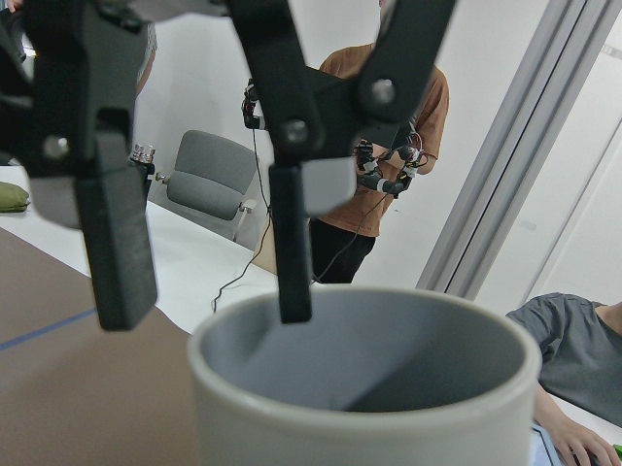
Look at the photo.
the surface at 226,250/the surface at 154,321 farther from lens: surface at 226,250
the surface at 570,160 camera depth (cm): 213
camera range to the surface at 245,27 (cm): 10
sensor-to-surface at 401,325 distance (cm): 15
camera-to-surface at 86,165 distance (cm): 10
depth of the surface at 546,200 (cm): 219
